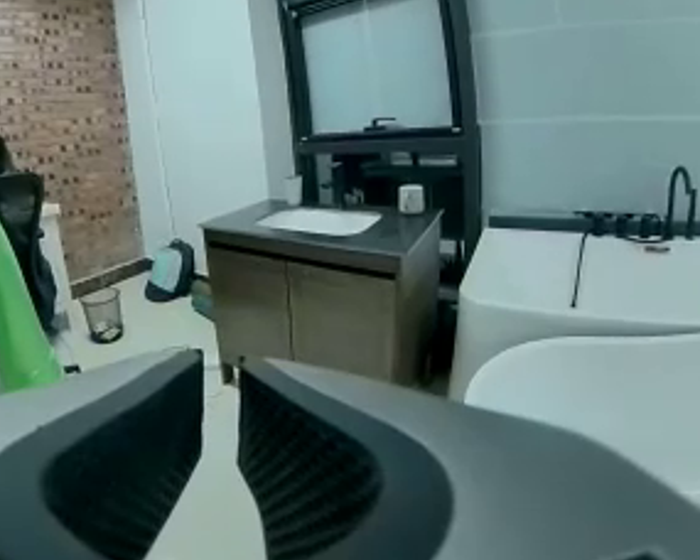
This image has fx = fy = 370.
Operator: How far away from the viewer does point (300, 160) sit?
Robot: around 202.8cm
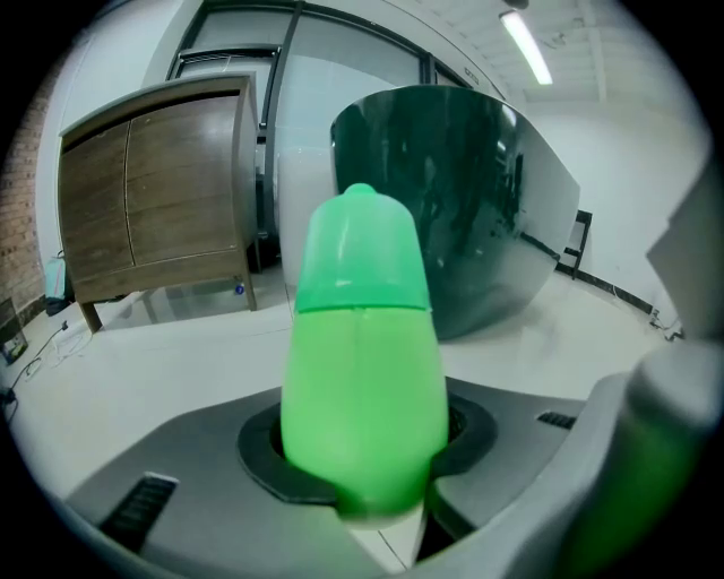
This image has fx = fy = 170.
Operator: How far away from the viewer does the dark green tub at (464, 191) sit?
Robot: around 23.3cm
